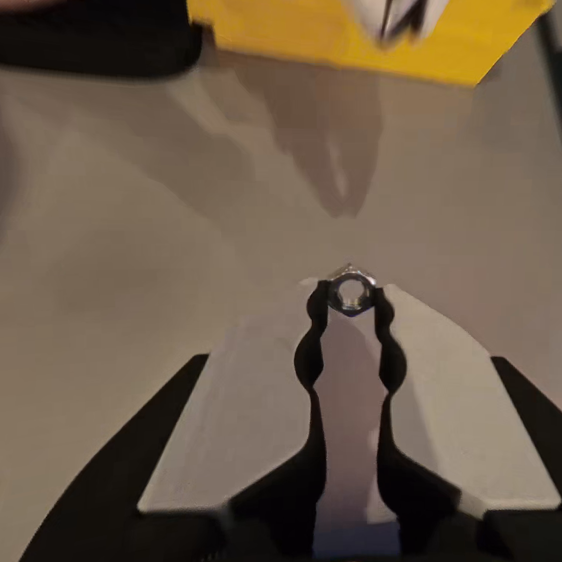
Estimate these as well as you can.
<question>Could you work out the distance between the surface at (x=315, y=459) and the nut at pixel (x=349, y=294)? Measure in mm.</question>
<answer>72 mm or so.</answer>
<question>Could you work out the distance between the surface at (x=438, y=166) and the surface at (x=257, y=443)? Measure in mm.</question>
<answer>375 mm or so.</answer>
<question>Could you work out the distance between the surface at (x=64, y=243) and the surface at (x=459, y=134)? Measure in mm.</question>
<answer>365 mm or so.</answer>
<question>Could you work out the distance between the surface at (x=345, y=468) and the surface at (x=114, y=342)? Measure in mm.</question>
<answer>192 mm or so.</answer>
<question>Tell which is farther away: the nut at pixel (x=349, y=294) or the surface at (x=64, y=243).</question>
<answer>It would be the surface at (x=64, y=243).</answer>
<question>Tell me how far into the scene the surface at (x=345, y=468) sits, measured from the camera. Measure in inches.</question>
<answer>About 11.5 in.</answer>
